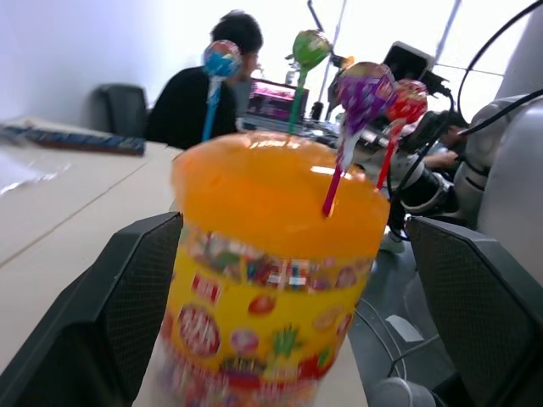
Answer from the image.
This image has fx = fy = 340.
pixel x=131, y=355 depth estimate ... 6.5 cm.
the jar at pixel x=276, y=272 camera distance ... 15.5 cm.
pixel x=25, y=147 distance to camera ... 60.9 cm.
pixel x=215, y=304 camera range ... 16.5 cm.
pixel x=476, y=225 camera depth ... 37.8 cm.
